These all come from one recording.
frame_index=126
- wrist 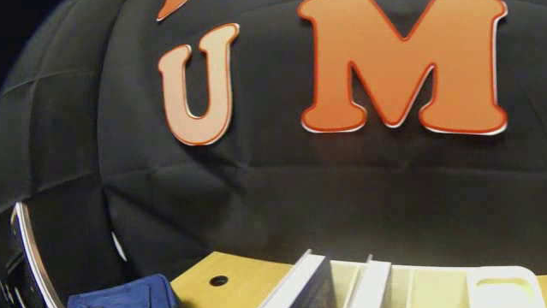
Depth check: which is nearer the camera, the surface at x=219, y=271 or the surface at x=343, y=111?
the surface at x=343, y=111
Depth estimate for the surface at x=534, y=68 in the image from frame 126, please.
approx. 29.1 cm
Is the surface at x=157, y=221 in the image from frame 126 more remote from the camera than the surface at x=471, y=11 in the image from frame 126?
yes
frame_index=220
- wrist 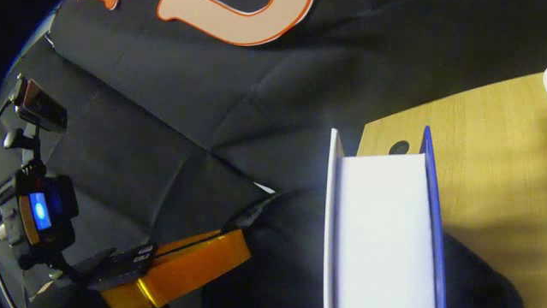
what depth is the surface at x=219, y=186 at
approx. 81.7 cm
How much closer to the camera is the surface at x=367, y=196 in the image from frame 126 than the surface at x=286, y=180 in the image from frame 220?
30.1 cm
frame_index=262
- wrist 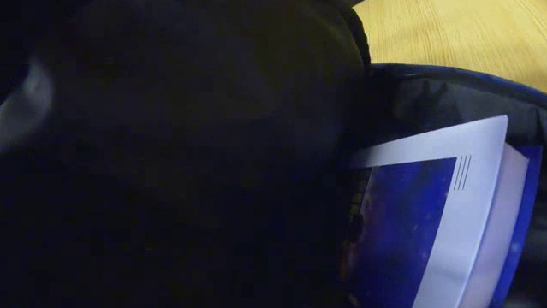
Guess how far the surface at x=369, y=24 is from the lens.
approx. 44.0 cm
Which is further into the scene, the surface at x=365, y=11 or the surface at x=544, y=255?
the surface at x=365, y=11
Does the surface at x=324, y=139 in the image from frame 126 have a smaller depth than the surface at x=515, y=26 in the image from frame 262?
no
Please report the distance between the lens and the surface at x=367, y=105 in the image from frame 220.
approx. 61.2 cm
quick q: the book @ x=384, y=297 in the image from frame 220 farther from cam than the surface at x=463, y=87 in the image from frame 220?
no
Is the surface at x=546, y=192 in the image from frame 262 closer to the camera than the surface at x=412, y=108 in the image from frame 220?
yes
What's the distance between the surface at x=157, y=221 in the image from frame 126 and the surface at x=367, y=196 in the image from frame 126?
approx. 60.3 cm
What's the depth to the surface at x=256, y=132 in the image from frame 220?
approx. 68.3 cm
